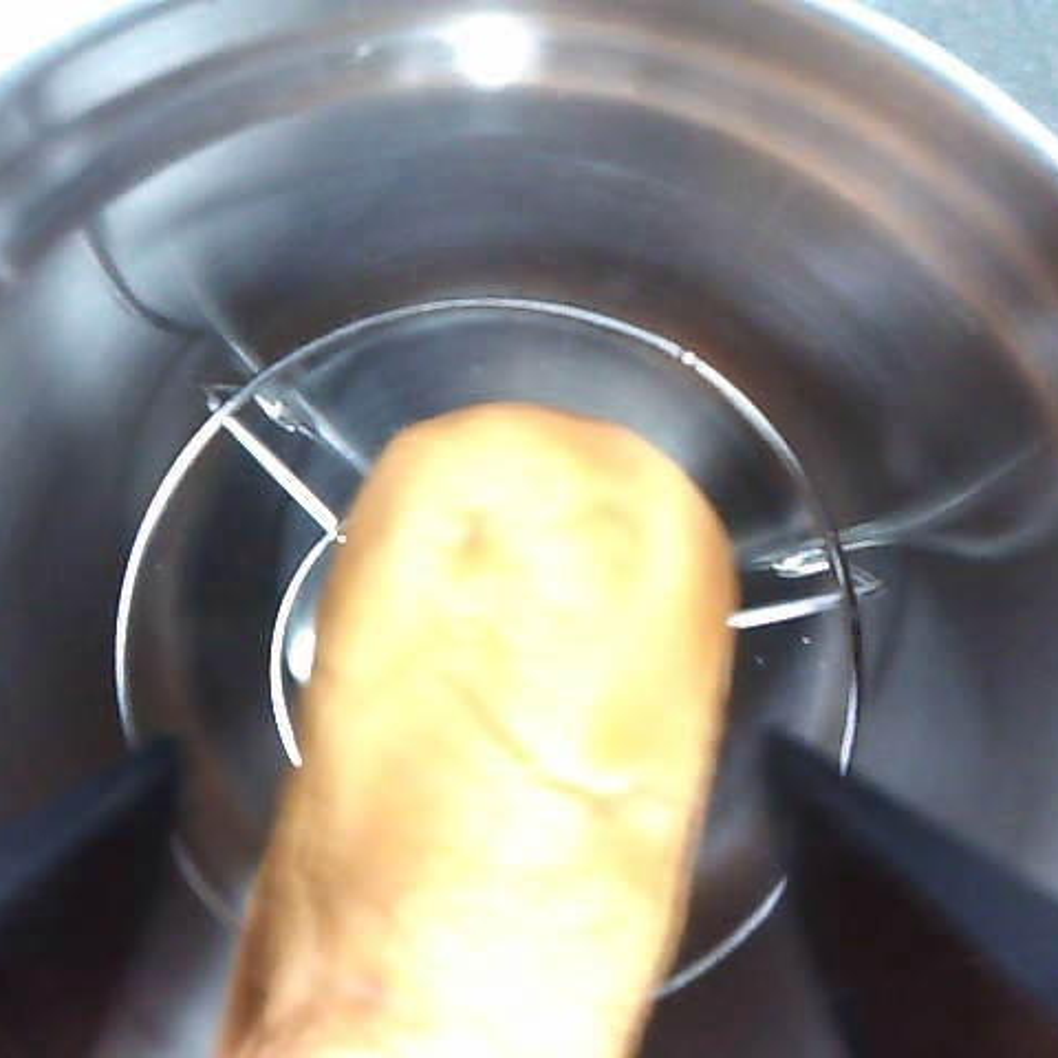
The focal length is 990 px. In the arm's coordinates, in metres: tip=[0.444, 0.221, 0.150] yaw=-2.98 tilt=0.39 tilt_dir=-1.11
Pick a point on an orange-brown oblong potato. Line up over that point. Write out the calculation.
Orange-brown oblong potato: at (508, 752)
Where the gripper would land: (477, 764)
Offset right in the picture ≈ 0.006 m
Offset up in the picture ≈ 0.006 m
Picture right, in the arm's axes = (cos(yaw), sin(yaw)) = (cos(-2.98), sin(-2.98)) = (-0.987, -0.161)
Picture up, in the arm's axes = (-sin(yaw), cos(yaw)) = (0.161, -0.987)
Move = offset right · picture right + offset up · picture up = 0.006 · (-0.987, -0.161) + 0.006 · (0.161, -0.987) = (-0.005, -0.007) m
Target = tip + move = (0.444, 0.221) + (-0.005, -0.007) = (0.439, 0.214) m
Distance to move = √((-0.005)² + (-0.007)²) = 0.009 m
Already lined up (within 0.02 m)? 0.009 < 0.02, so yes
